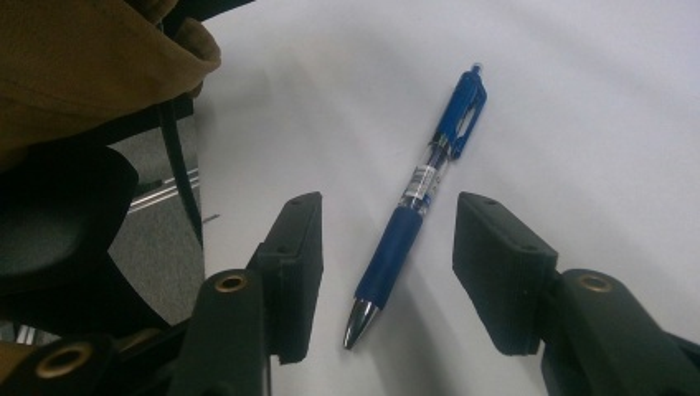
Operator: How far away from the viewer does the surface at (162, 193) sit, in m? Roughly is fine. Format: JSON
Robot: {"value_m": 1.12}
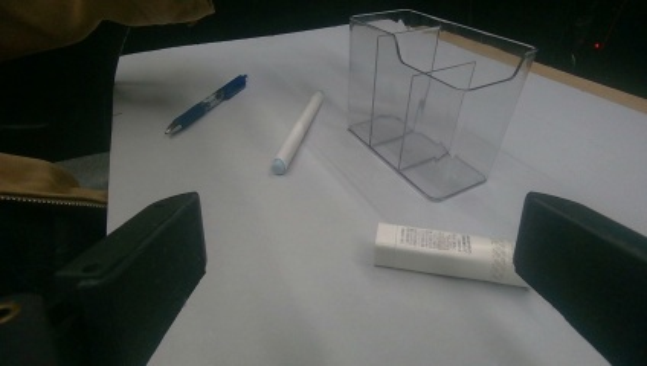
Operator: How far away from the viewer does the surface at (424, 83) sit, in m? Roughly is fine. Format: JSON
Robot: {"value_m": 0.21}
